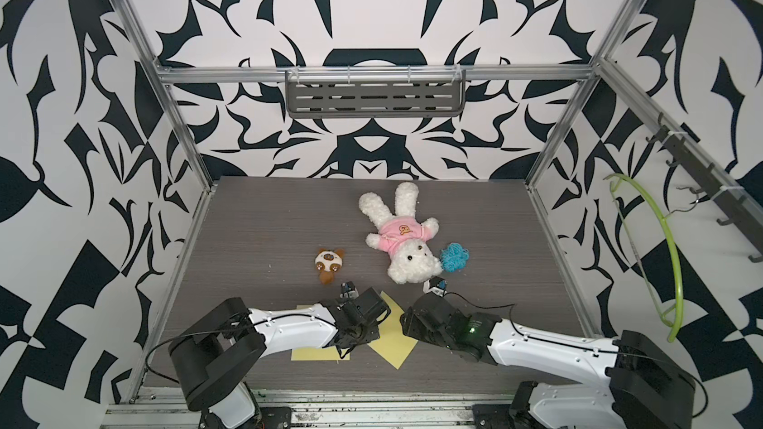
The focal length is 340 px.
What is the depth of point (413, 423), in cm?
76.7
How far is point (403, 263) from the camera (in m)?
0.925
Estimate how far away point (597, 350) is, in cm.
47.0
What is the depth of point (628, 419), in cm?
44.5
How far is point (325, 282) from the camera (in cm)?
97.2
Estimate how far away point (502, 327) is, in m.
0.589
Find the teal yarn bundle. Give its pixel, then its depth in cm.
(453, 257), 99.8 cm
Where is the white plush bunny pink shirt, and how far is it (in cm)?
(407, 241), 95.2 cm
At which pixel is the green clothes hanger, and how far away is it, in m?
(614, 197), 0.867 m
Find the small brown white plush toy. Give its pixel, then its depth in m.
(327, 262), 0.983 m
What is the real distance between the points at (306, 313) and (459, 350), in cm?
28.1
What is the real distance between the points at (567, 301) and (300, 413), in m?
0.766
